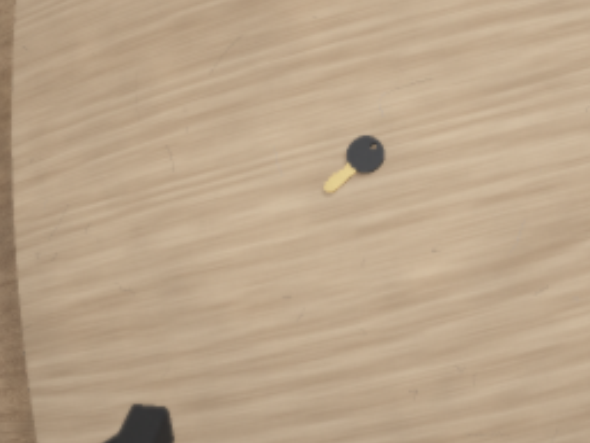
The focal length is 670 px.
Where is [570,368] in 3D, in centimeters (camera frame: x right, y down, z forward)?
(14.3, 7.9, 32.5)

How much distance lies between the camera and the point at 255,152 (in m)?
0.401

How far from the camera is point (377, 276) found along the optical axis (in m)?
0.365

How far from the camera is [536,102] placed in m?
0.360

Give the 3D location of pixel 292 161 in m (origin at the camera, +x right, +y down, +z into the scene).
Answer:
(-0.001, -0.035, 0.393)

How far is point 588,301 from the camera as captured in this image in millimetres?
329

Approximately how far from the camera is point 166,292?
39.8 cm

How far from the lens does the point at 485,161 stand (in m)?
0.361

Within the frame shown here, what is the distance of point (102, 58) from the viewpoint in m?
0.451

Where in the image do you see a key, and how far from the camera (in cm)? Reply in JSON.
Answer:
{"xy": [356, 161], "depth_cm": 37.9}

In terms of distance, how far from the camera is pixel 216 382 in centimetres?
37.7
